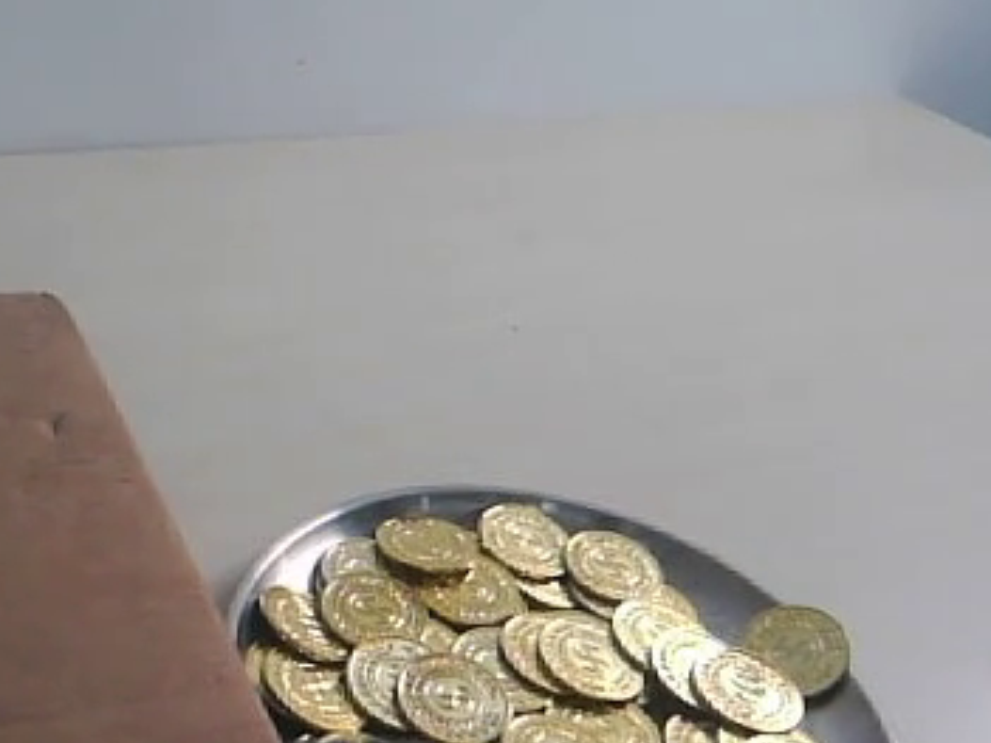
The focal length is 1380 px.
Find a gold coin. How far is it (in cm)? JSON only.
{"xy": [453, 699], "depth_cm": 40.7}
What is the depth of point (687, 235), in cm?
77.5
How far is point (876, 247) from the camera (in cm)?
81.3
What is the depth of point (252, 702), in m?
0.245
